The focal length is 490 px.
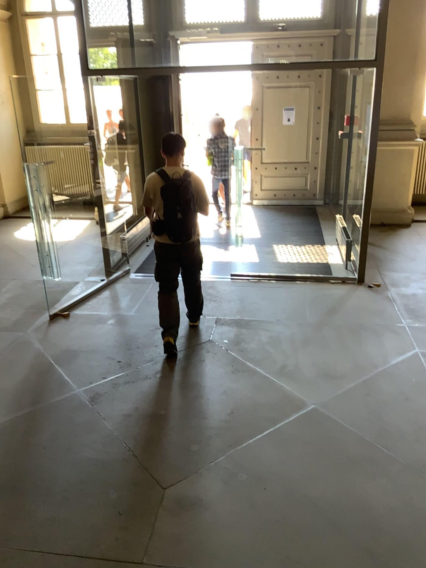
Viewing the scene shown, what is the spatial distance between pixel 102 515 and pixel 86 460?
45 cm

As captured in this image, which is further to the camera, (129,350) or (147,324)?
(147,324)

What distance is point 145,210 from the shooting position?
158 inches

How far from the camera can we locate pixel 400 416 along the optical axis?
3327mm

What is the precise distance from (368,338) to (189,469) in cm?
216

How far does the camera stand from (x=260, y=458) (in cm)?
300

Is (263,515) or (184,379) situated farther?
(184,379)

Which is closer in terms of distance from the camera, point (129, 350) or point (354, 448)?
point (354, 448)

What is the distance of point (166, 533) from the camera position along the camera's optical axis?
2519 millimetres

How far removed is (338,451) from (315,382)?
2.49ft

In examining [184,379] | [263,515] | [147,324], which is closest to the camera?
[263,515]

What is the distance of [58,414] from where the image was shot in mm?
3429

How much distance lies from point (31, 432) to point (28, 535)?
0.82 m

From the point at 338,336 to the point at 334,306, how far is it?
619 millimetres

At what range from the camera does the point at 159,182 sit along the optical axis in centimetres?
387

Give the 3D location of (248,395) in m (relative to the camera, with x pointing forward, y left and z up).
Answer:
(3.61, -0.26, -0.82)

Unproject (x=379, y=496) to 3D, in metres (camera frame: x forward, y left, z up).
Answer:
(2.70, -0.91, -1.16)

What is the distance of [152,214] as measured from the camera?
157 inches

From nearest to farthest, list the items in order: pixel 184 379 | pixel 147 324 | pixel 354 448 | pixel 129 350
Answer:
pixel 354 448 → pixel 184 379 → pixel 129 350 → pixel 147 324

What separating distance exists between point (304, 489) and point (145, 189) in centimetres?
252

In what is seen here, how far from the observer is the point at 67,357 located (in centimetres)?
414

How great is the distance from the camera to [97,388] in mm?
3718

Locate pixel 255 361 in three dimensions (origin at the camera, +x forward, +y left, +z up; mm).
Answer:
(4043, -353, -637)
